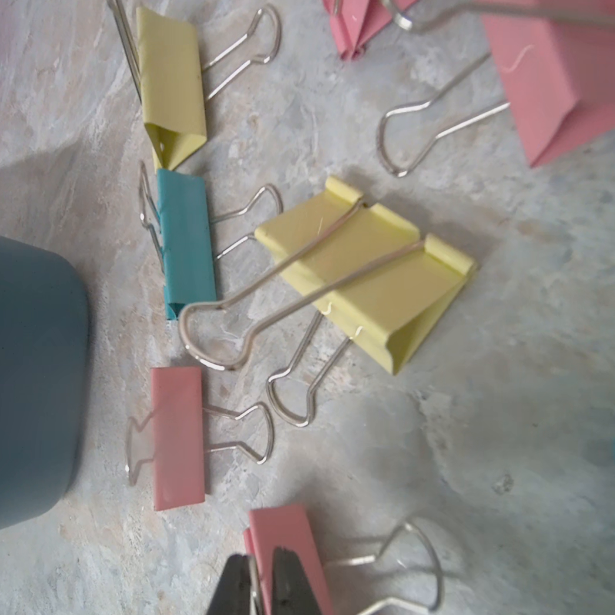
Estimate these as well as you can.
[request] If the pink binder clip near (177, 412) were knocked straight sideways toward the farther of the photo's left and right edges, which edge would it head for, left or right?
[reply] right
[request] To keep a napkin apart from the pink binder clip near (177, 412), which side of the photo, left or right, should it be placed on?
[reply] right
